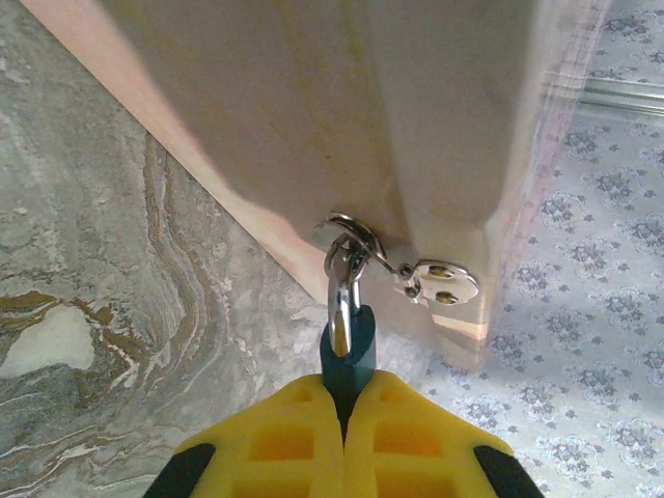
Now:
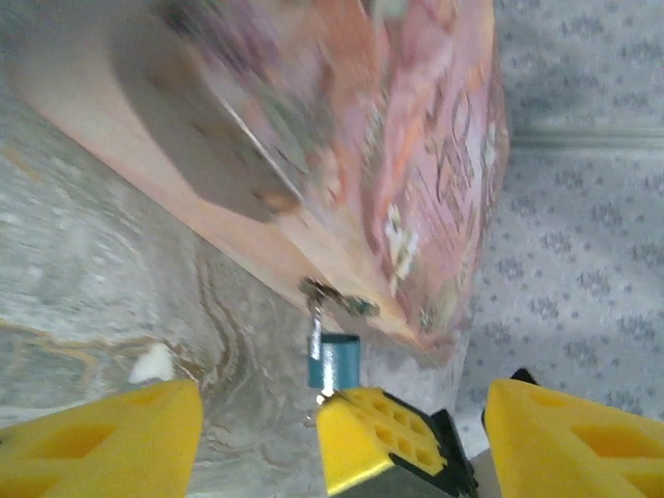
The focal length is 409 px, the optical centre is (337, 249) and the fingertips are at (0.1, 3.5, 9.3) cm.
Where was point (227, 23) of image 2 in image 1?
out of view
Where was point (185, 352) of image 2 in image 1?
[117, 320]
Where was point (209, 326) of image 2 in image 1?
[161, 277]
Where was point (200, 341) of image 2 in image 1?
[146, 303]
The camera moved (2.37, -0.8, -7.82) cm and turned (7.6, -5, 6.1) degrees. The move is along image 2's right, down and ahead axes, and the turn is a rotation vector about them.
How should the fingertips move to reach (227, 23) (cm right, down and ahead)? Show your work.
Same point in image 1: out of view, so can't triangulate
Depth by eye ≈ 7.9 cm
Right of the camera = (x - centre x) · depth / focal length = (227 - 337) · 7.9 / 409 = -2.1 cm
Down from the camera = (y - centre y) · depth / focal length = (23 - 249) · 7.9 / 409 = -4.4 cm
Offset = (right, down, depth) - fingertips = (-2.1, -4.4, 7.9) - (0.1, 3.5, 9.3) = (-2.2, -7.9, -1.4) cm
Would the fingertips close on that exact spot? no
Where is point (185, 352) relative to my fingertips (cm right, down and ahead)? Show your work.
Same point in image 1: (117, 320)
Lens distortion: small
Without the rotation = (117, 320) rotated by (-7.6, 5, -6.1) degrees = (166, 395)
Parallax in y = 395 - 352 = 43 px
Pixels from centre = 395 - 249 = 146 px
Depth = (focal length · move down - pixels from centre · move ahead) / parallax = (409 · (-0.8) - 146 · (-7.82)) / 43 = (-327.2 - (-1141.72)) / 43 = 814.52 / 43 = 18.9 cm
Right of the camera = (x - centre x) · depth / focal length = (185 - 337) · 18.9 / 409 = -7.0 cm
Down from the camera = (y - centre y) · depth / focal length = (352 - 249) · 18.9 / 409 = 4.8 cm
Offset = (right, down, depth) - fingertips = (-7.0, 4.8, 18.9) - (0.1, 3.5, 9.3) = (-7.1, 1.3, 9.6) cm
Would the fingertips close on that exact spot? no
